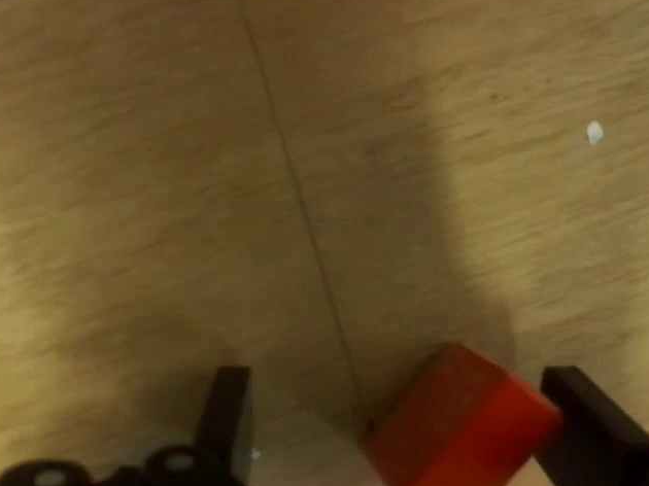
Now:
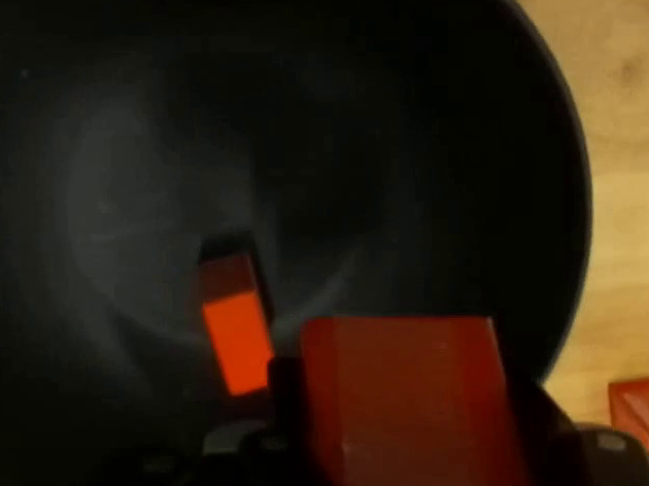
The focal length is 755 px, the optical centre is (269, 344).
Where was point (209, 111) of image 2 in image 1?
out of view
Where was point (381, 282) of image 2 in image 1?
out of view
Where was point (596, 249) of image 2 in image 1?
out of view
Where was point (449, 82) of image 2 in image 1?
out of view
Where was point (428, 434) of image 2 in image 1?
moved
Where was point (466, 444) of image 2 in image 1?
moved
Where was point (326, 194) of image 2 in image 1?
out of view
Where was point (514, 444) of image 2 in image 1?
on the gripper
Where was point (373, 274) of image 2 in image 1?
out of view
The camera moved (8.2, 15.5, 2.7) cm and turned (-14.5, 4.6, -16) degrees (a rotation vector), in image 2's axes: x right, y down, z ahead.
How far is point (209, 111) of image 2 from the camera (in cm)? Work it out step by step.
Same point in image 1: out of view, so can't triangulate
Estimated depth ≈ 21.6 cm
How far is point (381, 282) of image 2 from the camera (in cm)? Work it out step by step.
Same point in image 1: out of view, so can't triangulate
Estimated depth ≈ 24.4 cm
